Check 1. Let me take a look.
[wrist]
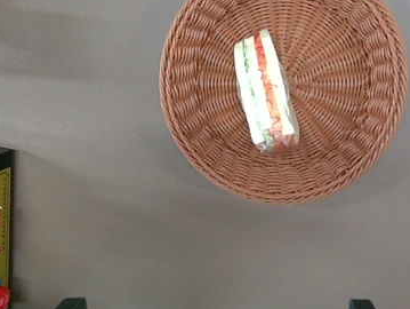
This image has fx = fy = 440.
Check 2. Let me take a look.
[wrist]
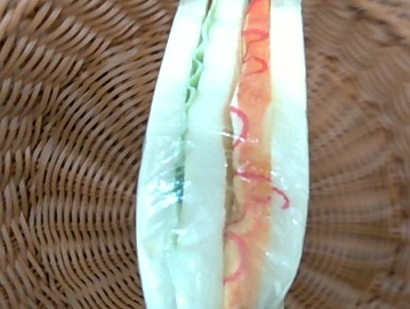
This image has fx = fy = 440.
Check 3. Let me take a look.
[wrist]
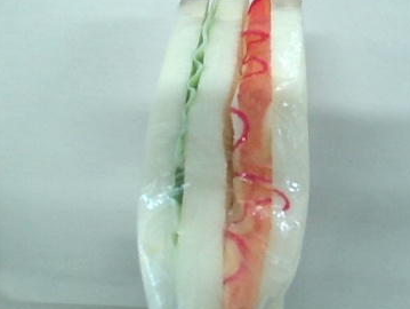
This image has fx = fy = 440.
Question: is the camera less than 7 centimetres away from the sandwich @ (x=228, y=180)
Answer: No.

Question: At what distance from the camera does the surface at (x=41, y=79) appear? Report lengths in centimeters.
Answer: 25.2 centimetres.

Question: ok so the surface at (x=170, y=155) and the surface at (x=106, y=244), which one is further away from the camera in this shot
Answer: The surface at (x=106, y=244).

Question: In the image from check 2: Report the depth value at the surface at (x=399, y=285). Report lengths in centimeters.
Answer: 24.5 centimetres.

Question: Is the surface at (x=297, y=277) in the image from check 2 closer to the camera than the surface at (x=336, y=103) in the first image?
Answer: Yes.

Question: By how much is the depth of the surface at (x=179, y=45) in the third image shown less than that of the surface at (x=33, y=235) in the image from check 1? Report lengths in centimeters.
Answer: 54.2 centimetres.

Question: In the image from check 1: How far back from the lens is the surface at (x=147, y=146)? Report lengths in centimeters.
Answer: 62.4 centimetres.

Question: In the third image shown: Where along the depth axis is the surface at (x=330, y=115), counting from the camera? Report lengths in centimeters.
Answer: 24.6 centimetres.

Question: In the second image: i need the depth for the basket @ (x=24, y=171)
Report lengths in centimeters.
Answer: 26.4 centimetres.

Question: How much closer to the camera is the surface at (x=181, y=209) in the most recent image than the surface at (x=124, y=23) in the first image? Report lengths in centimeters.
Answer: 47.6 centimetres.

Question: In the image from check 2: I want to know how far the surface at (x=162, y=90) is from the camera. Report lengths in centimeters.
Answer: 15.2 centimetres.

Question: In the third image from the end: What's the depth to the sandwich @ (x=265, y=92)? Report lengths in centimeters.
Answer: 48.0 centimetres.

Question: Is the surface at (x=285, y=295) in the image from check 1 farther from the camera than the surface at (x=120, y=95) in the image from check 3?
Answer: Yes.

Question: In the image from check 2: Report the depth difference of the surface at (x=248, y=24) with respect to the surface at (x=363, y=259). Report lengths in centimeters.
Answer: -9.5 centimetres.

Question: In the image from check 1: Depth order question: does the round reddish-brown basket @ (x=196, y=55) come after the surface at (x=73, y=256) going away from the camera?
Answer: No.

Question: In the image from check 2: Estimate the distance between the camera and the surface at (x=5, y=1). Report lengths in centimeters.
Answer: 20.7 centimetres.

